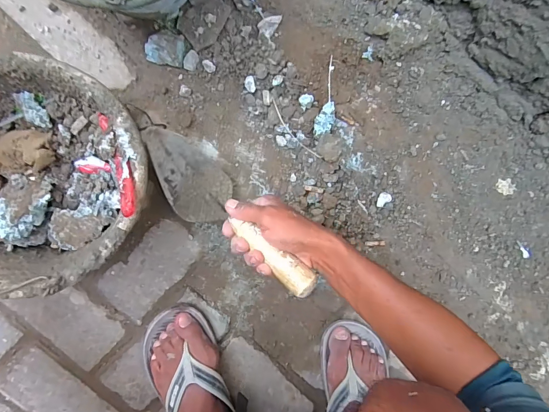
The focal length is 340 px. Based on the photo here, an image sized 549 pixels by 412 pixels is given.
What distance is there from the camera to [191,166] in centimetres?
48.6

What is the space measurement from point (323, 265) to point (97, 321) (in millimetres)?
364

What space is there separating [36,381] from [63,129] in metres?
0.406

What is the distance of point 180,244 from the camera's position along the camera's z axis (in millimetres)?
526

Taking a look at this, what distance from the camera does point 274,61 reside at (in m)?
0.501

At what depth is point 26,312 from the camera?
0.505 meters

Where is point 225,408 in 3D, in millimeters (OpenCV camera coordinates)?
(-71, 290, 485)

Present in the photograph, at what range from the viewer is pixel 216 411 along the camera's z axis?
18.71 inches

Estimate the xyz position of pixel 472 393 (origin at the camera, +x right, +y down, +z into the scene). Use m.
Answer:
(0.190, 0.180, 0.328)

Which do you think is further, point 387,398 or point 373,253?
point 373,253

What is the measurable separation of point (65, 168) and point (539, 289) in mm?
763

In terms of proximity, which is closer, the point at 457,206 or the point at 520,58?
the point at 520,58

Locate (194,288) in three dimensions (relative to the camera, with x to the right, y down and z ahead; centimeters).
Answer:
(-12.7, 13.0, 53.6)

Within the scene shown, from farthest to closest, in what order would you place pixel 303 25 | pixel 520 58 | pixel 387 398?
pixel 303 25 > pixel 520 58 > pixel 387 398

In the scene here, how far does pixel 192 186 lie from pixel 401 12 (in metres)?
0.391

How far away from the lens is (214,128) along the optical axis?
522mm

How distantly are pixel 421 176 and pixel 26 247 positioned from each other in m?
0.576

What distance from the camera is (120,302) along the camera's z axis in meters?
0.516

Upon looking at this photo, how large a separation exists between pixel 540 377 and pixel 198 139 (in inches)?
28.61

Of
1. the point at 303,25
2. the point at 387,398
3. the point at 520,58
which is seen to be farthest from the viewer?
the point at 303,25

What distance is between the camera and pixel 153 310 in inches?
20.56

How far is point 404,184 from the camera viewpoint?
56.1 cm

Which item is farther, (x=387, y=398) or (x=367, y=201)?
(x=367, y=201)
